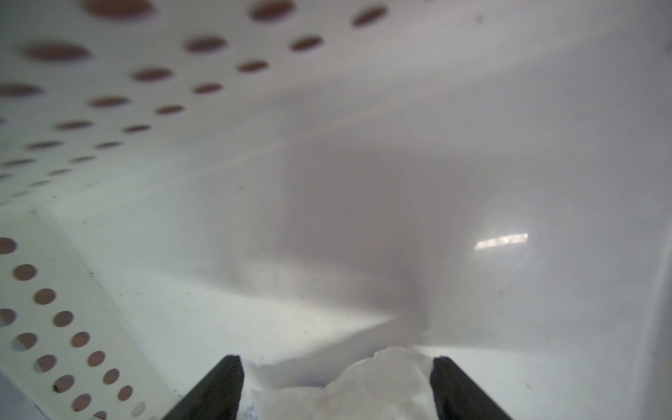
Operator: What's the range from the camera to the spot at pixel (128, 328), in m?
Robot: 0.156 m
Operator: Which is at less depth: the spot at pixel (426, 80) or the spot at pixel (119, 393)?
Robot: the spot at pixel (426, 80)
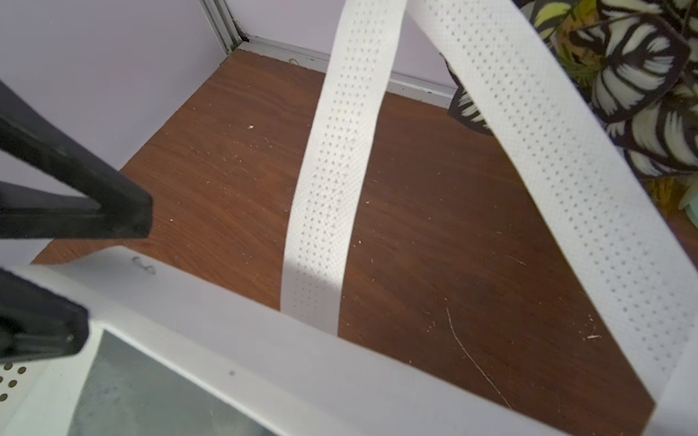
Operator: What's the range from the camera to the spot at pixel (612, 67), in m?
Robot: 0.185 m
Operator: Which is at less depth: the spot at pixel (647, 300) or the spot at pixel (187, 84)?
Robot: the spot at pixel (647, 300)
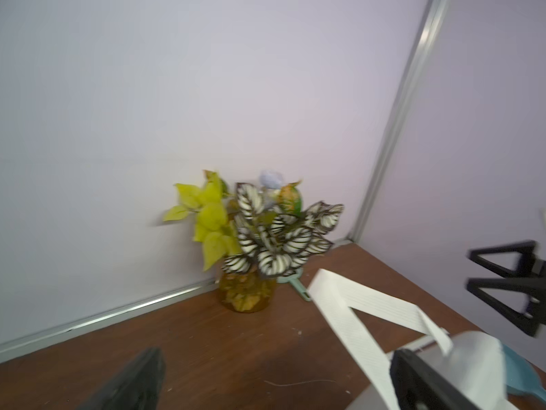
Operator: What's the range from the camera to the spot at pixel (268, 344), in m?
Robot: 0.444 m
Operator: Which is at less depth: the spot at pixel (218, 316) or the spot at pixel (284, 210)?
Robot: the spot at pixel (284, 210)
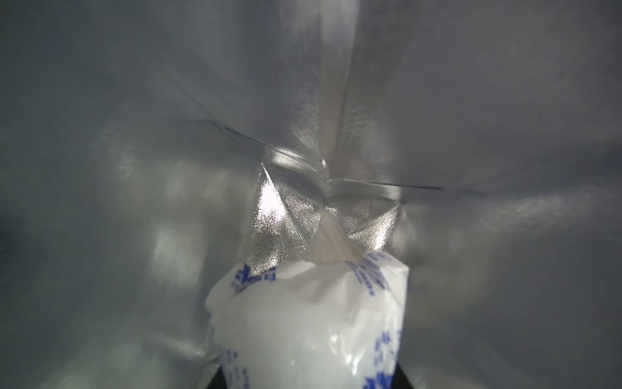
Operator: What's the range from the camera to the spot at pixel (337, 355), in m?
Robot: 0.059 m
